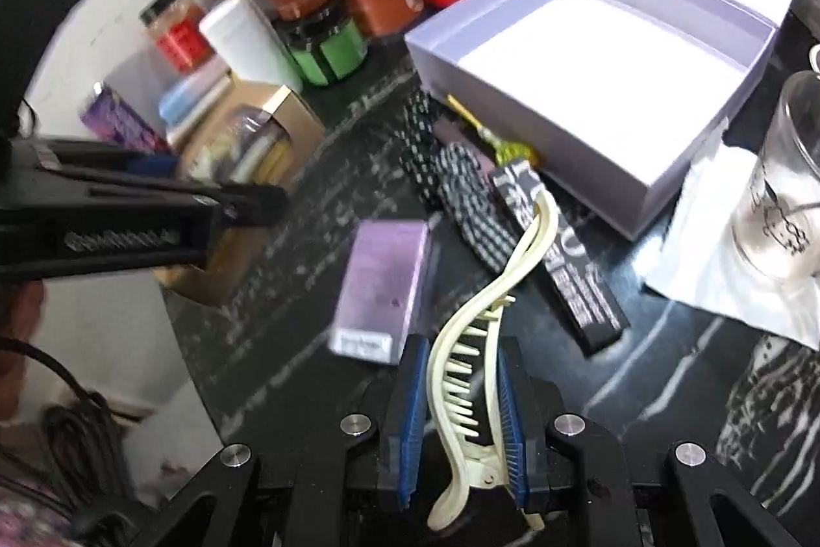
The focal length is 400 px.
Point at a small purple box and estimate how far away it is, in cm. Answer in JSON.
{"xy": [389, 271], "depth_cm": 24.7}
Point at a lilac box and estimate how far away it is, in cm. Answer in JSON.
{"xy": [606, 54], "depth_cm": 30.6}
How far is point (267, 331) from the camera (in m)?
0.266
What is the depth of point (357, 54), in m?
0.364
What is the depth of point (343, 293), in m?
0.248
